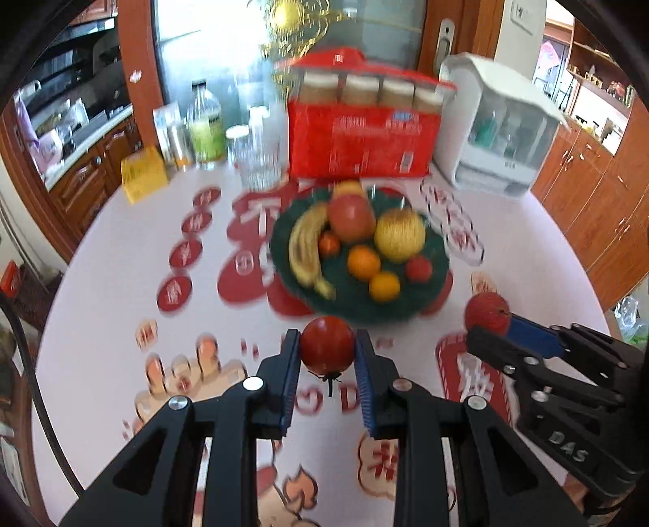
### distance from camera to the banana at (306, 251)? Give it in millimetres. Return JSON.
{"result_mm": 279}

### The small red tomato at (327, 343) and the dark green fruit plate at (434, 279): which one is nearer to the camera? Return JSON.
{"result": "small red tomato"}

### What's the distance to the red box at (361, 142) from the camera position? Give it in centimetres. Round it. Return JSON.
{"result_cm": 36}

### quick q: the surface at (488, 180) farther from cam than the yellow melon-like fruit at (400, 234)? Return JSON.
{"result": true}

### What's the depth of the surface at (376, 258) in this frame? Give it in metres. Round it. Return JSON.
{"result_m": 0.28}

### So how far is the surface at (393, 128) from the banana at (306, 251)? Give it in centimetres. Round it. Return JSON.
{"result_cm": 26}

